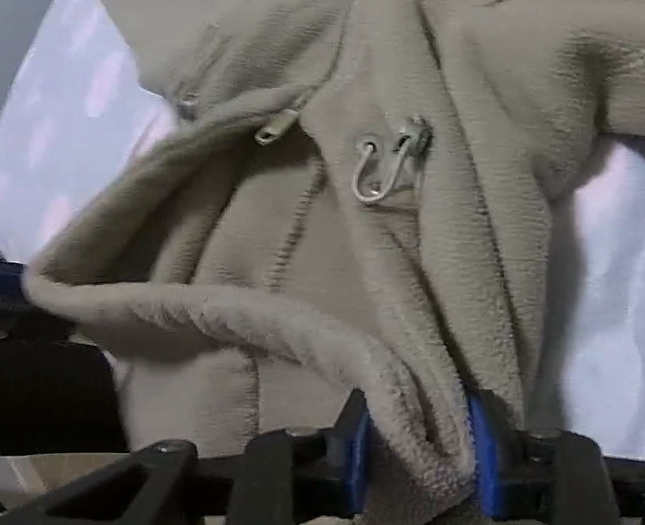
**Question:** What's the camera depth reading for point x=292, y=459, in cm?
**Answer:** roughly 9.0 cm

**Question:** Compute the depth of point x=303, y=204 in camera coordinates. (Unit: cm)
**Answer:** roughly 23.4 cm

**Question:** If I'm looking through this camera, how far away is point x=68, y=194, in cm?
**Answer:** roughly 50.5 cm

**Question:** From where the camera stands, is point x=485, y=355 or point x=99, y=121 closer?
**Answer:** point x=485, y=355

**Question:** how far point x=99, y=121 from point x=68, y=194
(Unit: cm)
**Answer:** roughly 7.0 cm

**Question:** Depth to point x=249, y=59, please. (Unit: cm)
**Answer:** roughly 27.6 cm

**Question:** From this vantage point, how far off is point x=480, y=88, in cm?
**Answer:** roughly 16.6 cm

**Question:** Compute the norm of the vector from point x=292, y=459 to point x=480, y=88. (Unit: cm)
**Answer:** roughly 12.3 cm

